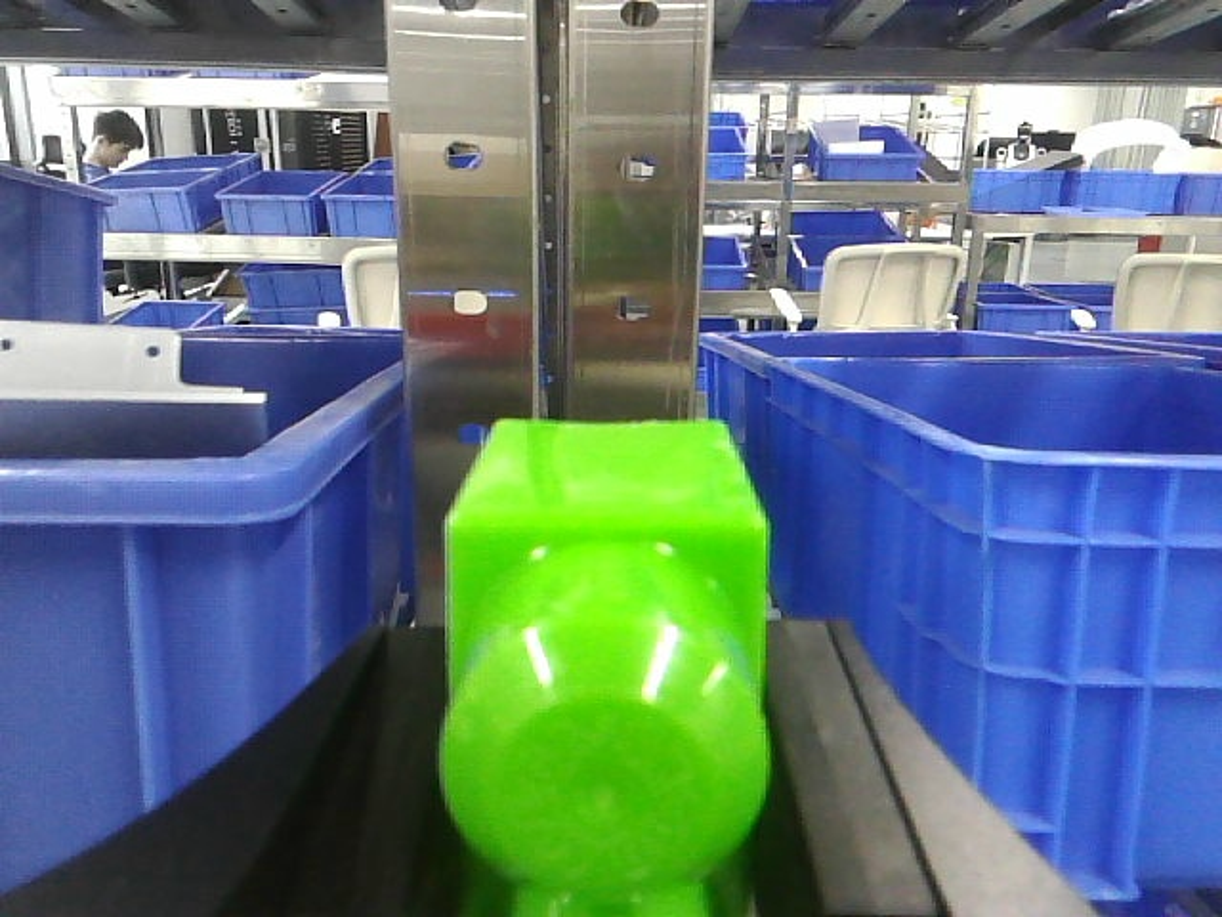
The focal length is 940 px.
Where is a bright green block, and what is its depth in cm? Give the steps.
Pixel: (606, 633)
Opposite edges: (447, 668), (766, 668)
Apparent size = 766 - 447 = 319 px
True size ≈ 3.0 cm
Distance = focal length · true size / apparent size = 940 · 3.0 / 319 = 8.8 cm
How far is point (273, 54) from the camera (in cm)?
93.6
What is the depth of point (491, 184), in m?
0.31
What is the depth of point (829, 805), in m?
0.08
